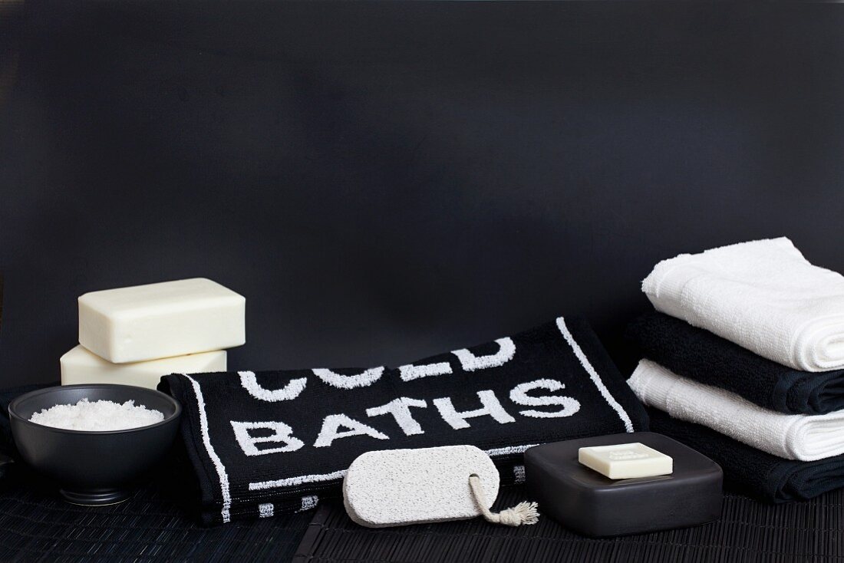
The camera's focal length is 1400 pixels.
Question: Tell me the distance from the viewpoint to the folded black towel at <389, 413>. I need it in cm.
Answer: 100.2 centimetres.

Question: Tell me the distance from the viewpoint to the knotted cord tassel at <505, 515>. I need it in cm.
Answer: 88.1 centimetres.

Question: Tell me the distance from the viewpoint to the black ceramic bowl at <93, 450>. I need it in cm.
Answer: 87.3 centimetres.

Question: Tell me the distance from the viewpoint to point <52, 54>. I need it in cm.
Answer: 108.0 centimetres.

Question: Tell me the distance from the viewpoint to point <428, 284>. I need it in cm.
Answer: 114.9 centimetres.

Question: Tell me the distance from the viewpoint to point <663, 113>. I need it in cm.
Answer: 112.2 centimetres.

